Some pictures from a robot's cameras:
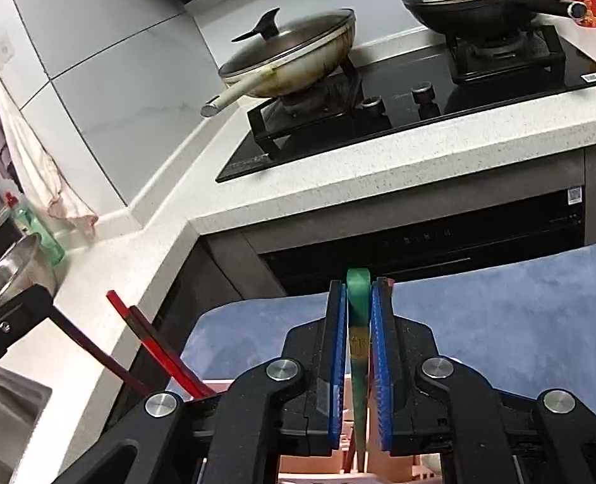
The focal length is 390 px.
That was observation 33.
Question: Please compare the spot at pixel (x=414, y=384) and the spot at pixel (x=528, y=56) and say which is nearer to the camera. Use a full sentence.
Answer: Looking at the spot at pixel (x=414, y=384) and the spot at pixel (x=528, y=56), what sits nearer the lens is the spot at pixel (x=414, y=384).

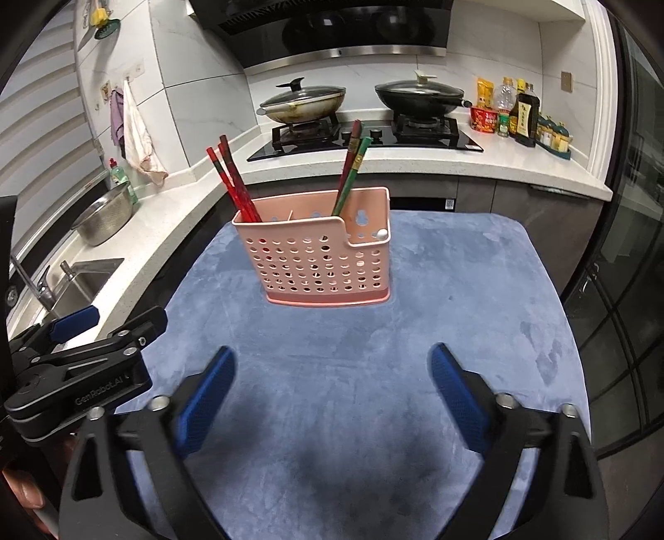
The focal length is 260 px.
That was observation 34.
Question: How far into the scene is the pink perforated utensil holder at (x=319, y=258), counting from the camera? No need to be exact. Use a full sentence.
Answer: The distance from the camera to the pink perforated utensil holder at (x=319, y=258) is 303 millimeters.

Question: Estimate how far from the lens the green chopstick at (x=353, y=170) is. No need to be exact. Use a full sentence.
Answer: Relative to the camera, the green chopstick at (x=353, y=170) sits at a depth of 258 millimeters.

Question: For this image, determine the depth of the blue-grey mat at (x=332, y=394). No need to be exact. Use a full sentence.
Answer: The scene depth at the blue-grey mat at (x=332, y=394) is 275 millimeters.

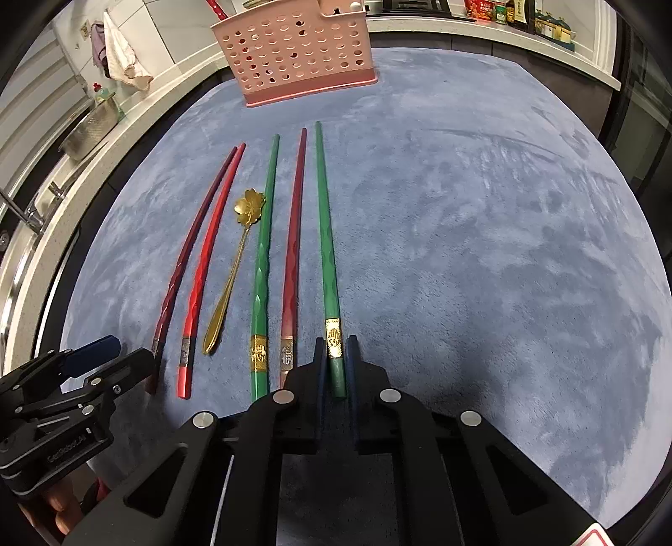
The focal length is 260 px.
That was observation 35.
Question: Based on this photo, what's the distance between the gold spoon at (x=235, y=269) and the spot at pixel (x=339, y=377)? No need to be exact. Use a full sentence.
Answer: The direct distance between the gold spoon at (x=235, y=269) and the spot at pixel (x=339, y=377) works out to 97 millimeters.

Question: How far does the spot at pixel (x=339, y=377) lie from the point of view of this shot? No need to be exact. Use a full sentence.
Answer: The photo places the spot at pixel (x=339, y=377) at a depth of 118 millimeters.

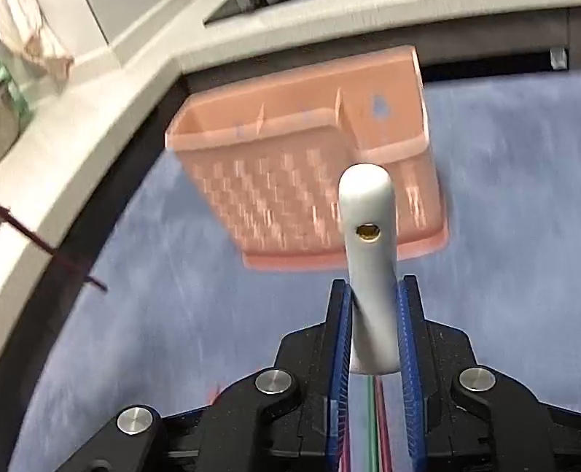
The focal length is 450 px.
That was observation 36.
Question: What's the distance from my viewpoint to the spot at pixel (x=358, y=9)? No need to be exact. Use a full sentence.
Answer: The distance between the camera and the spot at pixel (x=358, y=9) comes out to 614 millimeters.

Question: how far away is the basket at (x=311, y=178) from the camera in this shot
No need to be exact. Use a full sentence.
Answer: In camera coordinates, the basket at (x=311, y=178) has a depth of 310 millimeters.

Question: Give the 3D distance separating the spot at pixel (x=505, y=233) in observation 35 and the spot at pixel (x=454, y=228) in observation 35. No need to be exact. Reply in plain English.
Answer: Straight-line distance, the spot at pixel (x=505, y=233) in observation 35 to the spot at pixel (x=454, y=228) in observation 35: 34 millimeters.

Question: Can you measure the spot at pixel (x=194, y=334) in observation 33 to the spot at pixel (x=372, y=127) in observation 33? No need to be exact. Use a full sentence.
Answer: Taking depth into account, the spot at pixel (x=194, y=334) in observation 33 and the spot at pixel (x=372, y=127) in observation 33 are 441 millimeters apart.

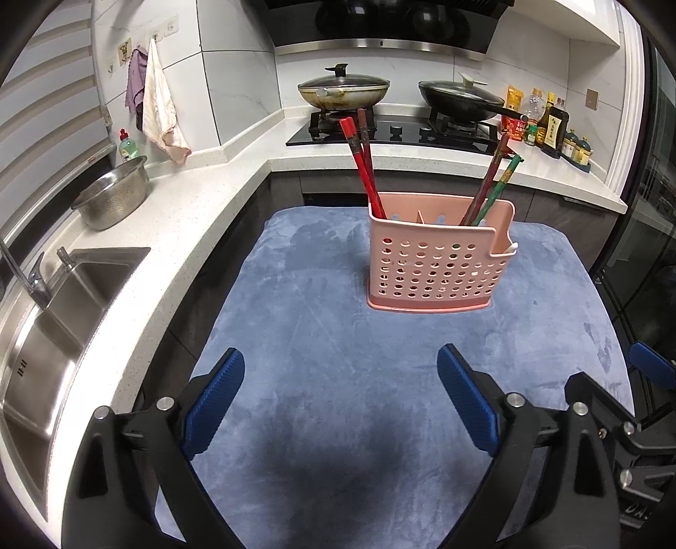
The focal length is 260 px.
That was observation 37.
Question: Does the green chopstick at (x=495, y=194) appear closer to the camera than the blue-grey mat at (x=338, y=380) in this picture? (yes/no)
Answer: yes

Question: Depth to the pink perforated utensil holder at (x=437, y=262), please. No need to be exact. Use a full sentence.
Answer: The camera is separated from the pink perforated utensil holder at (x=437, y=262) by 276 millimeters.

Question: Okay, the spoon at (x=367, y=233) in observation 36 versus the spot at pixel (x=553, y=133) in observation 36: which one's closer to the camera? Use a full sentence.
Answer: Depth-wise, of the spoon at (x=367, y=233) in observation 36 and the spot at pixel (x=553, y=133) in observation 36, the nearer is the spoon at (x=367, y=233) in observation 36.

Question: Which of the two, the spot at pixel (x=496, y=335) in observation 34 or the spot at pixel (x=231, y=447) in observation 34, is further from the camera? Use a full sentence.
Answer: Seen from the camera, of the spot at pixel (x=496, y=335) in observation 34 and the spot at pixel (x=231, y=447) in observation 34 the further one is the spot at pixel (x=496, y=335) in observation 34.

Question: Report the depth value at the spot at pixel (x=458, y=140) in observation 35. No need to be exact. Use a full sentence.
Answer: The camera is separated from the spot at pixel (x=458, y=140) in observation 35 by 178 millimeters.

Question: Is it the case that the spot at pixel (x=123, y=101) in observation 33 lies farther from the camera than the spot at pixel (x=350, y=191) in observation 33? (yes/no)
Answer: yes

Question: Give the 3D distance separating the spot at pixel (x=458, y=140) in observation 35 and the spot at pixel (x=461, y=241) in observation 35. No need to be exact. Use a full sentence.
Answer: A string stretched from the spot at pixel (x=458, y=140) in observation 35 to the spot at pixel (x=461, y=241) in observation 35 would measure 109 millimeters.

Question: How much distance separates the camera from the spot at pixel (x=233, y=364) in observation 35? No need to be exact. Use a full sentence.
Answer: Along the camera's viewing axis, the spot at pixel (x=233, y=364) in observation 35 is 133 millimeters out.

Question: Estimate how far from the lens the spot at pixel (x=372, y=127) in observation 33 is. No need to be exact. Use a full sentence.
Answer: The distance between the camera and the spot at pixel (x=372, y=127) in observation 33 comes out to 642 millimeters.

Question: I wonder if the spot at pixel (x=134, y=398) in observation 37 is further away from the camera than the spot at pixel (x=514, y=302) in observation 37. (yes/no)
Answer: no

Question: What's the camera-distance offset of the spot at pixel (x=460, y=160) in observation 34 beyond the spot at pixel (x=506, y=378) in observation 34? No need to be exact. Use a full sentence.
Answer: How much farther the spot at pixel (x=460, y=160) in observation 34 is than the spot at pixel (x=506, y=378) in observation 34 from the camera: 326 millimeters.

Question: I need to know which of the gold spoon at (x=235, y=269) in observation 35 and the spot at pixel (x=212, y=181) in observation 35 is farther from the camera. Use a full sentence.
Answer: As for the gold spoon at (x=235, y=269) in observation 35 and the spot at pixel (x=212, y=181) in observation 35, the farther away is the spot at pixel (x=212, y=181) in observation 35.

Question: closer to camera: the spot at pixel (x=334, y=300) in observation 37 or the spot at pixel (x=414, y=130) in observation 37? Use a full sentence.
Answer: For the spot at pixel (x=334, y=300) in observation 37 versus the spot at pixel (x=414, y=130) in observation 37, closer to the camera is the spot at pixel (x=334, y=300) in observation 37.

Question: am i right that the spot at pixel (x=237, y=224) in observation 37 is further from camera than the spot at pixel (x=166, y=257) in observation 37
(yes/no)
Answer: yes

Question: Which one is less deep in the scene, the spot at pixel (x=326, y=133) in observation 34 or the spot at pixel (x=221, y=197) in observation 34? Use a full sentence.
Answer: The spot at pixel (x=326, y=133) in observation 34 and the spot at pixel (x=221, y=197) in observation 34 differ in depth, and the closer of them is the spot at pixel (x=221, y=197) in observation 34.

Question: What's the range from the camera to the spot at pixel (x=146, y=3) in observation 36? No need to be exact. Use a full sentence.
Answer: Looking through the camera, the spot at pixel (x=146, y=3) in observation 36 is about 872 millimeters away.

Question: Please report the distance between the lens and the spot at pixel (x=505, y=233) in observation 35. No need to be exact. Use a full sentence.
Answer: The range from the camera to the spot at pixel (x=505, y=233) in observation 35 is 133 millimeters.

